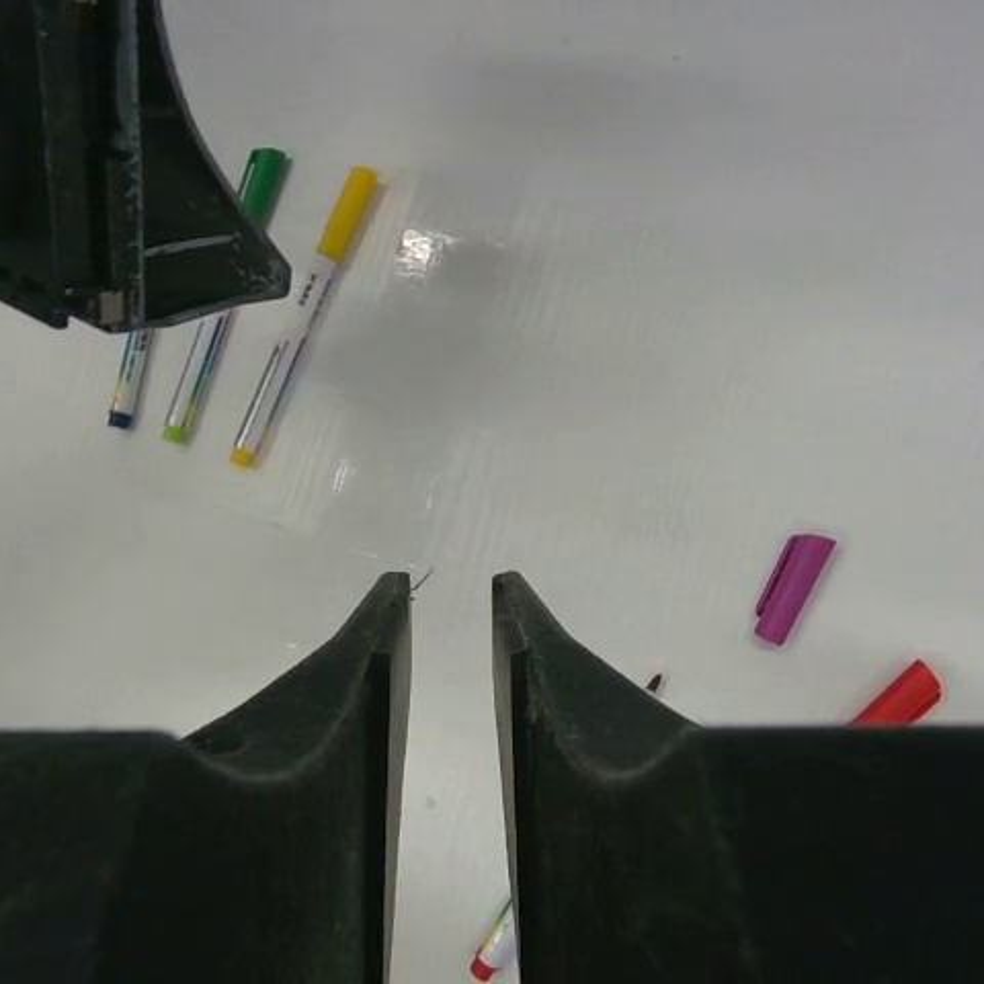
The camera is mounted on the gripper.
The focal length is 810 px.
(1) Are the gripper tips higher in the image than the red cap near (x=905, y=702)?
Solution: Yes.
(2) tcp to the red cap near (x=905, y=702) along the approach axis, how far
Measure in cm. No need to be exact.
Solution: The red cap near (x=905, y=702): 3 centimetres.
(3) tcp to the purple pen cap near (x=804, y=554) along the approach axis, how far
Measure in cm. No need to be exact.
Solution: The purple pen cap near (x=804, y=554): 8 centimetres.
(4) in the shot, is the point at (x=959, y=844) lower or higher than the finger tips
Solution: In the shot, the point at (x=959, y=844) appears lower than the finger tips.
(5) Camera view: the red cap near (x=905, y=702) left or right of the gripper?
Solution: I'm going with right.
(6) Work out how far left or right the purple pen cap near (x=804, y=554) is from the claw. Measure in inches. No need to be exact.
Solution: 5 inches to the right or so.
